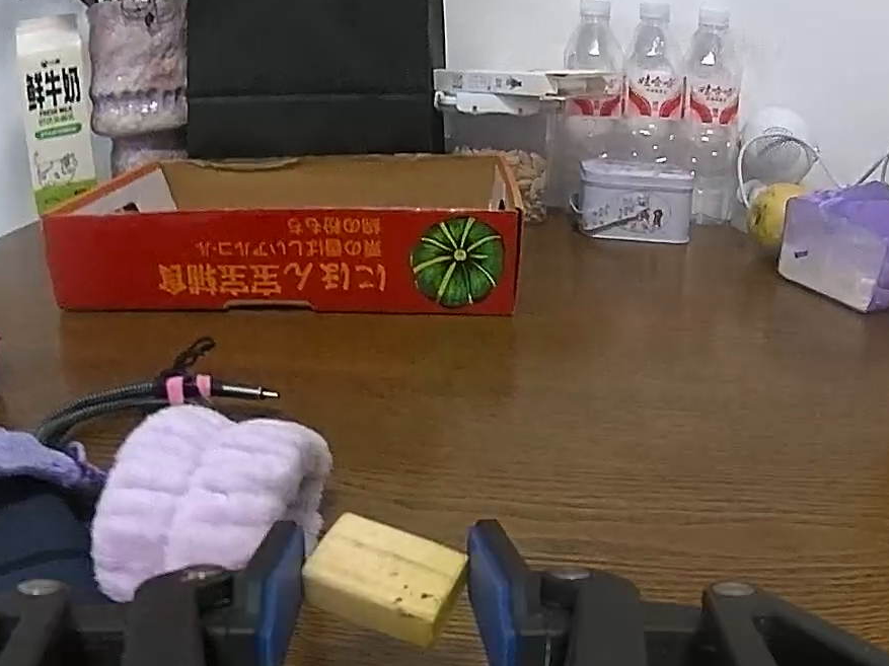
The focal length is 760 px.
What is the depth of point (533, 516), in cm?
29.1
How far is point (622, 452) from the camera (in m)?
0.33
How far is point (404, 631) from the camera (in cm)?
13.9
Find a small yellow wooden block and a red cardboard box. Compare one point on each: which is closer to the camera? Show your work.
Small yellow wooden block: at (384, 579), depth ≈ 14.1 cm
Red cardboard box: at (282, 264), depth ≈ 48.4 cm
Depths: 14.1 < 48.4
Answer: small yellow wooden block
